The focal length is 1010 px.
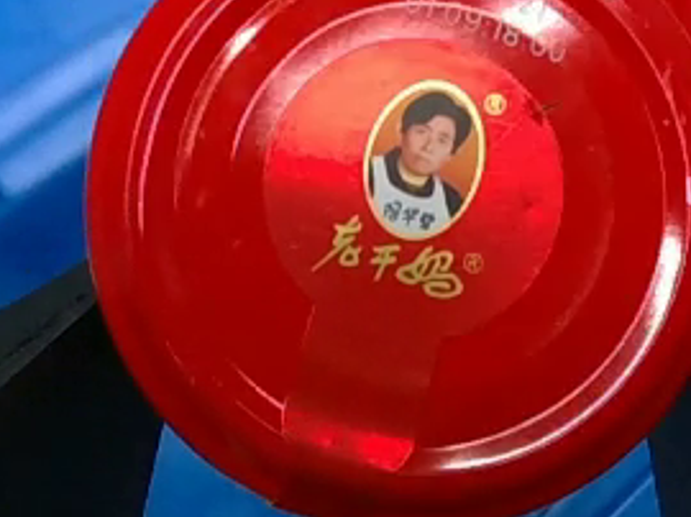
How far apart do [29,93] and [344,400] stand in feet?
0.559

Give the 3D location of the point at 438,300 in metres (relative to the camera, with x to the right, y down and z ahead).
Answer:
(0.009, 0.004, 0.095)

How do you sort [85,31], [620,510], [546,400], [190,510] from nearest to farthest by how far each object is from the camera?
[546,400] → [620,510] → [190,510] → [85,31]

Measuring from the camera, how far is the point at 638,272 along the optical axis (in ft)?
0.311

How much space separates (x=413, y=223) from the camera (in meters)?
0.095

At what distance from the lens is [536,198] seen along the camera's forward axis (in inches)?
3.74

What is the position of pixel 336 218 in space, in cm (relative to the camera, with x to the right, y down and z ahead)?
(-0.1, -0.4, 9.6)

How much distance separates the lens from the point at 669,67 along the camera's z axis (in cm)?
9.7

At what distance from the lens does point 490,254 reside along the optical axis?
0.095 metres

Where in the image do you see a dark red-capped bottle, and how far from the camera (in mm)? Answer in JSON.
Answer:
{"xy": [413, 193], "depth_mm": 96}

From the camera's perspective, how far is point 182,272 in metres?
0.098

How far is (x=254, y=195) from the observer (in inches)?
3.84

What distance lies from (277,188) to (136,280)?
16mm

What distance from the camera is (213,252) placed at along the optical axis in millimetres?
98

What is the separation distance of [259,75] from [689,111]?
43 mm

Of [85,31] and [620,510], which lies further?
[85,31]

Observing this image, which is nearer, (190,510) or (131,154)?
(131,154)
